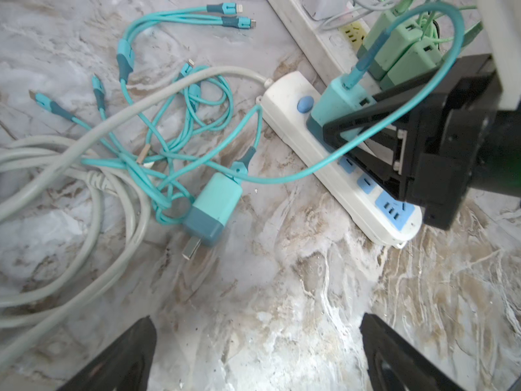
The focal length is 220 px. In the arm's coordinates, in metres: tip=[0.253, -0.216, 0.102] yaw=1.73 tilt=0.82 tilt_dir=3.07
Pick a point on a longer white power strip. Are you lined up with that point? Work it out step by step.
Longer white power strip: pixel (351, 186)
Where the gripper would land if it went straight down: (233, 306)
Error right in the picture ≈ 0.100 m
Error up in the picture ≈ 0.094 m
Picture right, in the arm's axes = (cos(yaw), sin(yaw)) = (cos(1.73), sin(1.73)) = (-0.159, 0.987)
Picture up, in the arm's axes = (-sin(yaw), cos(yaw)) = (-0.987, -0.159)
Move = error right × picture right + error up × picture up = 0.100 × (-0.159, 0.987) + 0.094 × (-0.987, -0.159) = (-0.109, 0.084) m
New position = tip + move = (0.253, -0.216) + (-0.109, 0.084) = (0.144, -0.132) m
Length of the move = √((-0.109)² + 0.084²) = 0.138 m
Lined up (within 0.02 m)? 0.138 ≥ 0.02, so no
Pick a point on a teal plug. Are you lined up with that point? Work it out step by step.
Teal plug: pixel (214, 205)
Where the gripper would land if it went straight down: (233, 306)
Error right in the picture ≈ -0.021 m
Error up in the picture ≈ 0.065 m
Picture right, in the arm's axes = (cos(yaw), sin(yaw)) = (cos(1.73), sin(1.73)) = (-0.159, 0.987)
Picture up, in the arm's axes = (-sin(yaw), cos(yaw)) = (-0.987, -0.159)
Move = error right × picture right + error up × picture up = -0.021 × (-0.159, 0.987) + 0.065 × (-0.987, -0.159) = (-0.061, -0.031) m
New position = tip + move = (0.253, -0.216) + (-0.061, -0.031) = (0.192, -0.247) m
Length of the move = √((-0.061)² + (-0.031)²) = 0.068 m
Lined up (within 0.02 m)? 0.068 ≥ 0.02, so no
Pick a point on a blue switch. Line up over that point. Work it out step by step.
Blue switch: pixel (305, 103)
Where the gripper would land if it went straight down: (233, 306)
Error right in the picture ≈ 0.058 m
Error up in the picture ≈ 0.168 m
Picture right, in the arm's axes = (cos(yaw), sin(yaw)) = (cos(1.73), sin(1.73)) = (-0.159, 0.987)
Picture up, in the arm's axes = (-sin(yaw), cos(yaw)) = (-0.987, -0.159)
Move = error right × picture right + error up × picture up = 0.058 × (-0.159, 0.987) + 0.168 × (-0.987, -0.159) = (-0.175, 0.031) m
New position = tip + move = (0.253, -0.216) + (-0.175, 0.031) = (0.078, -0.185) m
Length of the move = √((-0.175)² + 0.031²) = 0.178 m
Lined up already (within 0.02 m)? 0.178 ≥ 0.02, so no
